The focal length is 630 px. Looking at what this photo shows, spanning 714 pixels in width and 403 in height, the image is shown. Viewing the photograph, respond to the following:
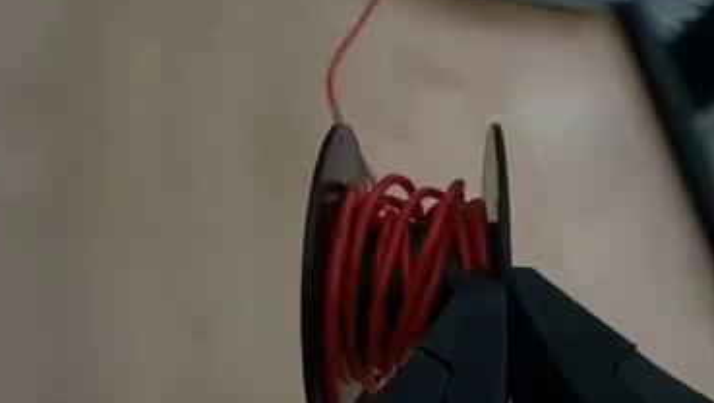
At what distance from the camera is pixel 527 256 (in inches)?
13.62

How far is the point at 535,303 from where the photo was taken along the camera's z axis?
0.277 ft

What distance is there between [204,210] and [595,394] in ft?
0.82

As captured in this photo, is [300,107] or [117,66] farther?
[300,107]

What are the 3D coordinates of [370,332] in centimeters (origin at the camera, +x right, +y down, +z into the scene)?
(0.3, 2.4, 11.6)

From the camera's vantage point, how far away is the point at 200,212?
29.1 cm

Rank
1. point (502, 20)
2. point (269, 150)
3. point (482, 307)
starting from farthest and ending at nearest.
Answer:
point (502, 20) → point (269, 150) → point (482, 307)

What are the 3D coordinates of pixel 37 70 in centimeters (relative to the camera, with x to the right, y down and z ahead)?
(-13.8, -5.7, 29.5)

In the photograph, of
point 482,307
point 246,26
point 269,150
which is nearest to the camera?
point 482,307

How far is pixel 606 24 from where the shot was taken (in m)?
0.48

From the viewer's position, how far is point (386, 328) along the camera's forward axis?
11.6cm

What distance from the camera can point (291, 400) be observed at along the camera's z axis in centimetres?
26.8

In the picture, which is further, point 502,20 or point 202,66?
point 502,20

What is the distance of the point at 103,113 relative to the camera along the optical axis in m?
0.30

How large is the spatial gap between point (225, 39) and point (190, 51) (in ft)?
0.07

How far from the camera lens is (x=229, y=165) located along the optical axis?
0.31 m

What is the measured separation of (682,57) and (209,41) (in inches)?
34.64

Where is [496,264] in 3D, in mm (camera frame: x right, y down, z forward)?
(24, 11, 106)

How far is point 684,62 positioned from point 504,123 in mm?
740

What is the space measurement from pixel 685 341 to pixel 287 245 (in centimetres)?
24.7

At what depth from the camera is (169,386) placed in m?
0.26

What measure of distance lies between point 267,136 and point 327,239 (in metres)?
0.21

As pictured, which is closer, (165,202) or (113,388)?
(113,388)
